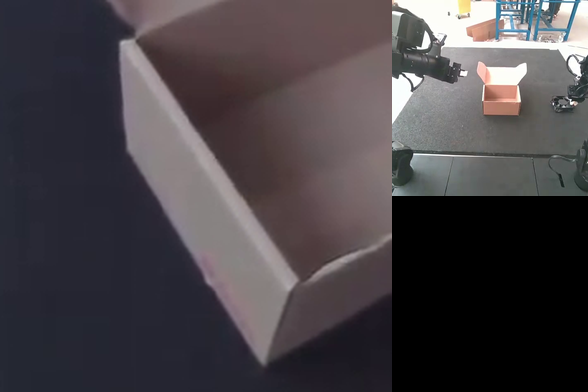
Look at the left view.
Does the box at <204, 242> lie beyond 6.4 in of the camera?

Yes.

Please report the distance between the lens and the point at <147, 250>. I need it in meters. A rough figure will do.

Estimated at 0.42 m.

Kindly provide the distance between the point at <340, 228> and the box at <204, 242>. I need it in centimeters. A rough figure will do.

~7 cm

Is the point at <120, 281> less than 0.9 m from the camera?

Yes.

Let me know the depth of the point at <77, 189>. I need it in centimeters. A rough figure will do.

That's 43 cm.

